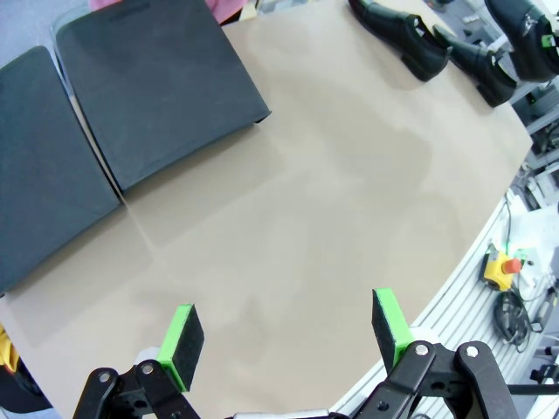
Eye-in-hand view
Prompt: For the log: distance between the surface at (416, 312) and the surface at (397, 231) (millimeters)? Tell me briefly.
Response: The surface at (416, 312) and the surface at (397, 231) are 134 millimetres apart.

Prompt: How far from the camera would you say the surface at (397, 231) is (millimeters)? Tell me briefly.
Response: Looking through the camera, the surface at (397, 231) is about 481 millimetres away.

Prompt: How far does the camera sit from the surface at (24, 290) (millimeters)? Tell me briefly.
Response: The estimated depth of the surface at (24, 290) from the camera is 311 millimetres.

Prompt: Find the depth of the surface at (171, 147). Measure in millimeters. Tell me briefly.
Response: Seen from the camera, the surface at (171, 147) lies at a depth of 352 millimetres.

